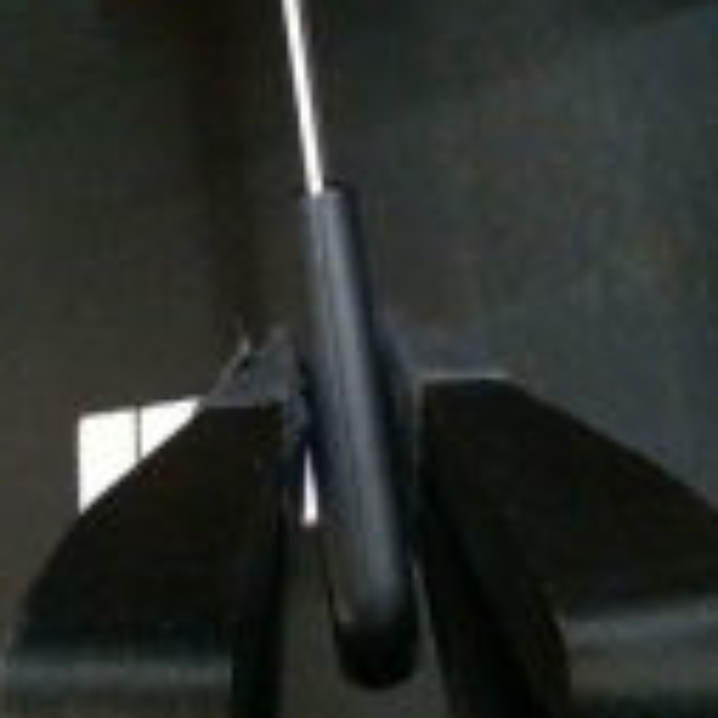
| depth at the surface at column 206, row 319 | 0.325 m. |
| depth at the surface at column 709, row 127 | 0.296 m. |
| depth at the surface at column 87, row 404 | 0.331 m. |
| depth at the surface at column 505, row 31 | 0.311 m. |
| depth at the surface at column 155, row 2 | 0.340 m. |
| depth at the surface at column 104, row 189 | 0.338 m. |
